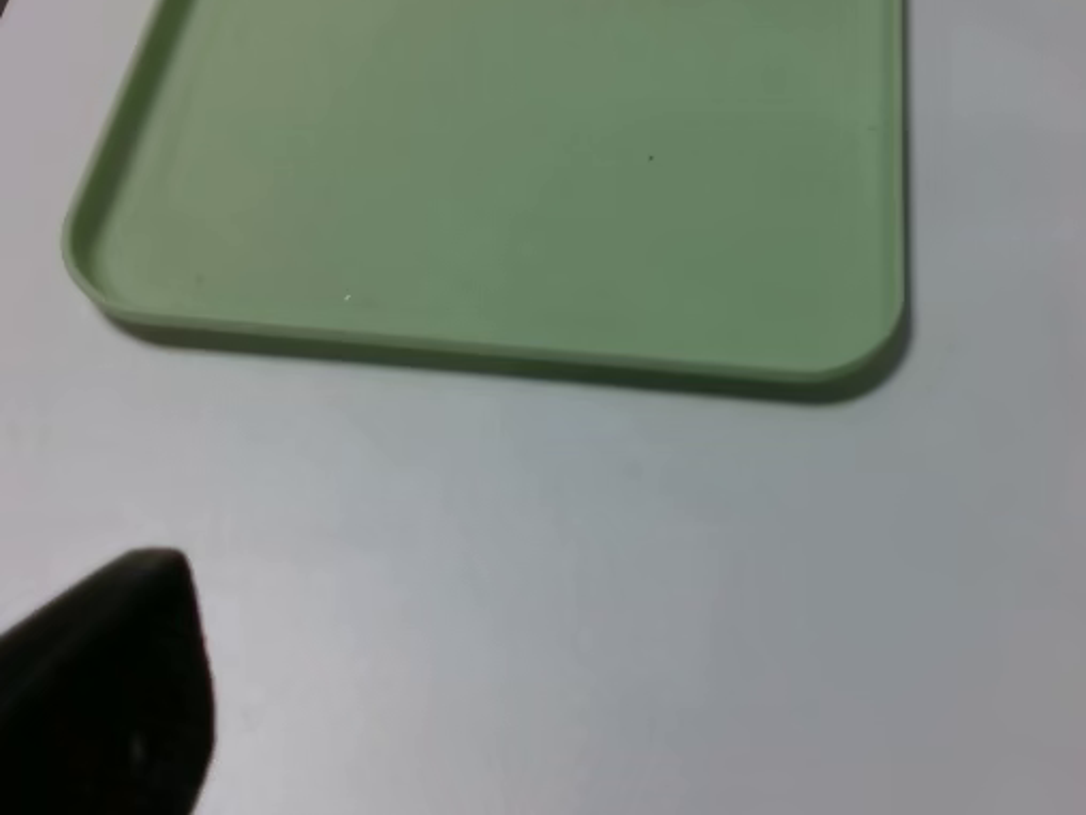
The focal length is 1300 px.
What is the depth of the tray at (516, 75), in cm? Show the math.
Real size: about 26.1 cm
Edge pixels: (125, 86), (903, 86)
Apparent size = 903 - 125 = 778 px
Distance = focal length * real size / apparent size = 1300 * 26.1 / 778 = 43.6 cm
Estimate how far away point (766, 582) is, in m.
0.355
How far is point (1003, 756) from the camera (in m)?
0.332
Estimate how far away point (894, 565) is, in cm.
35.9
